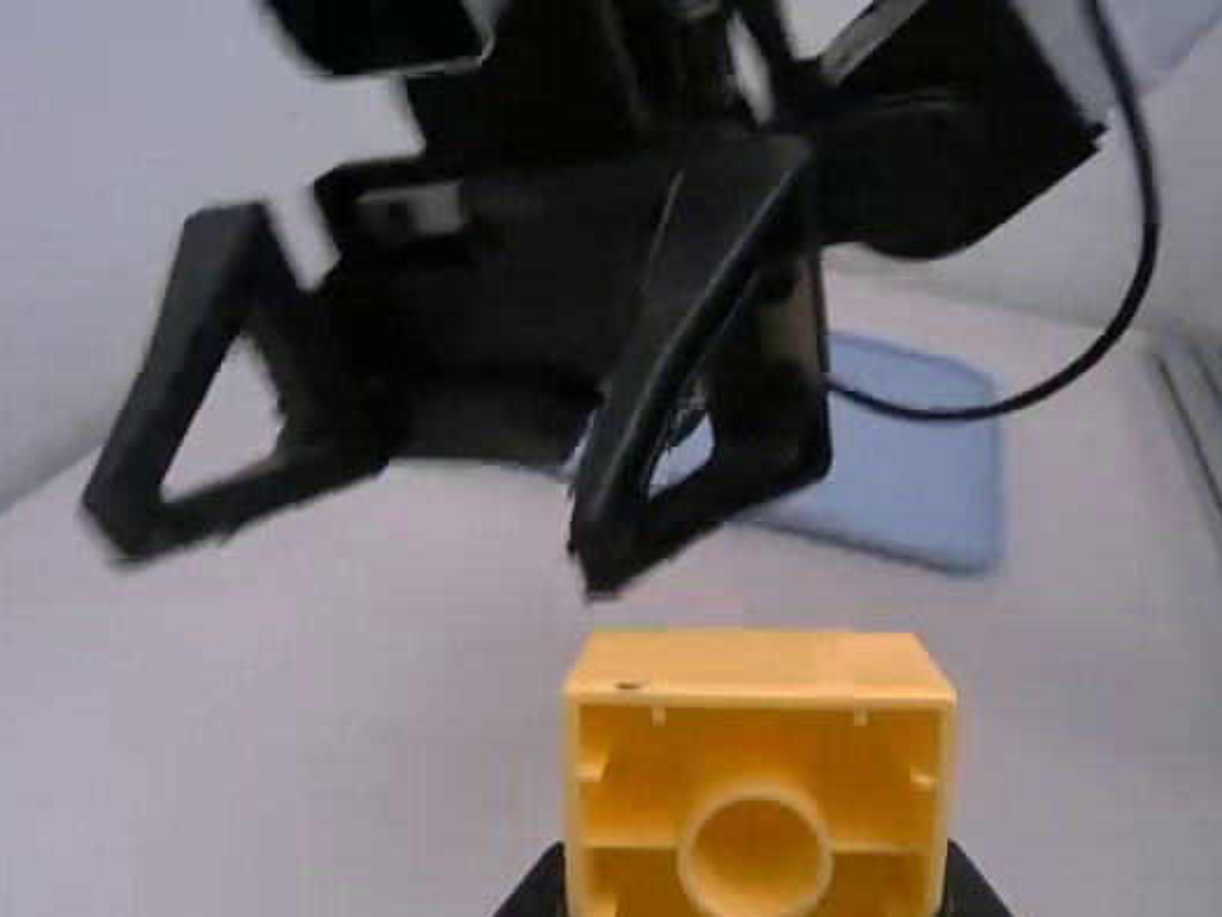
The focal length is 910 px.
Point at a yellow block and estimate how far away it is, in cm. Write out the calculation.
Pixel: (759, 780)
Opposite edges: (569, 873), (941, 873)
Span in the image = 941 - 569 = 372 px
Real span ~ 3.0 cm
Depth = focal length * real span / span in the image = 910 * 3.0 / 372 = 7.3 cm
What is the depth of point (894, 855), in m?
0.076
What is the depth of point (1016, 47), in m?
0.212
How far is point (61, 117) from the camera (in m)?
0.473
